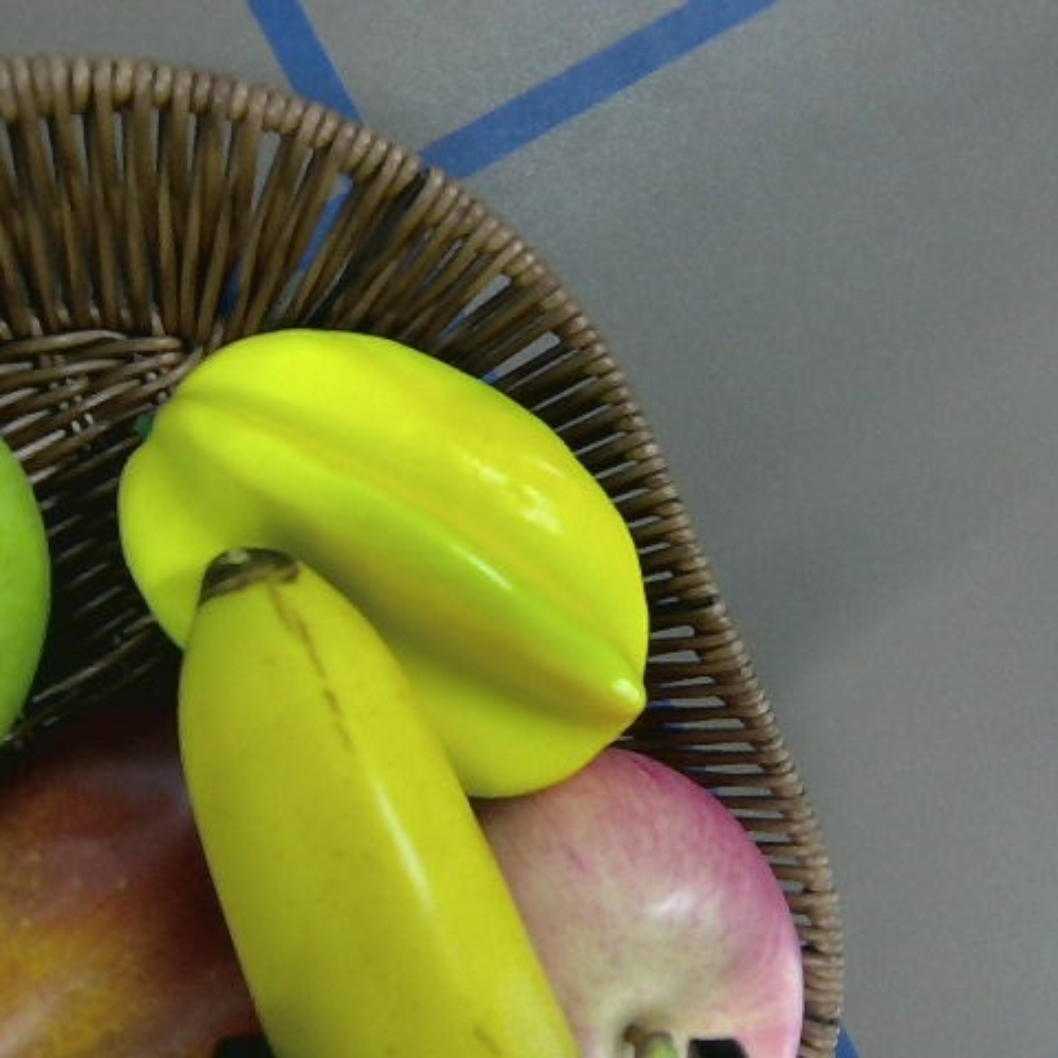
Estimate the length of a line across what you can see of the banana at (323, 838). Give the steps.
Real size ≈ 3.5 cm
Opposite edges: (216, 886), (454, 780)
Size in the image = √((454 - 216)² + (886 - 780)²) = 261 px
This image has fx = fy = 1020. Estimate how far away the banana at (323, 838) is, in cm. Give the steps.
Distance from the camera = focal length × real size / size in the image = 1020 × 3.5 / 261 = 13.7 cm
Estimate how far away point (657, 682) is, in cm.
22.0
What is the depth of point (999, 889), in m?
0.294
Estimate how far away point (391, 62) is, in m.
0.220
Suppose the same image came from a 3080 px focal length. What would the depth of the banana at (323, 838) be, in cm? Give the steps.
Distance from the camera = focal length × real size / size in the image = 3080 × 3.5 / 261 = 41.3 cm
